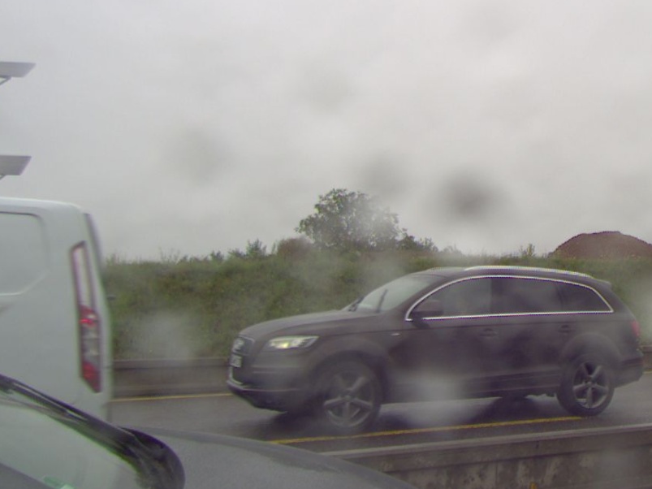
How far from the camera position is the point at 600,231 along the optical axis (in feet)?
141

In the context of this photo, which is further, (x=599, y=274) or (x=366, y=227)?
(x=366, y=227)

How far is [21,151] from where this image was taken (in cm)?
509

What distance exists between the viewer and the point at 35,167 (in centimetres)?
511

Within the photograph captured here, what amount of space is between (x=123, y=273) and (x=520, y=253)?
21088mm

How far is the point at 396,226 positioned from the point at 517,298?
207 ft

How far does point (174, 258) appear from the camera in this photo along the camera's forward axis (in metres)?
5.35

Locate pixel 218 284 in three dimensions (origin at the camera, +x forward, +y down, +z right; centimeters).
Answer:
(538, 25, -65)

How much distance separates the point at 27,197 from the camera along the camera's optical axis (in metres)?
5.17

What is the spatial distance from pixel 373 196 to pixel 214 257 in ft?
228

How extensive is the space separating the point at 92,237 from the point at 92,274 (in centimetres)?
22

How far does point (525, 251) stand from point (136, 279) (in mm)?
21431

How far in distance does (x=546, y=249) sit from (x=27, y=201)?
22293 mm

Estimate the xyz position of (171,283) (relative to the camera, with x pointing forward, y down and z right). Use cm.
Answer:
(532, 24, -92)

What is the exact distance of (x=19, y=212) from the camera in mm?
5135

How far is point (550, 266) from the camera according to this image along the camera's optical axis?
2435cm

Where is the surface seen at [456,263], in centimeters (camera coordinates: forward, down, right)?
(2370, 54, 390)

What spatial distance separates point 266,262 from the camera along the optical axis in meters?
5.54

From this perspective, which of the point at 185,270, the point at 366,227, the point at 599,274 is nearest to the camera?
the point at 185,270

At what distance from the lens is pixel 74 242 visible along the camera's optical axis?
517 centimetres

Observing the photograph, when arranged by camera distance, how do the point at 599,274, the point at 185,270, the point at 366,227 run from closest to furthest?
the point at 185,270
the point at 599,274
the point at 366,227
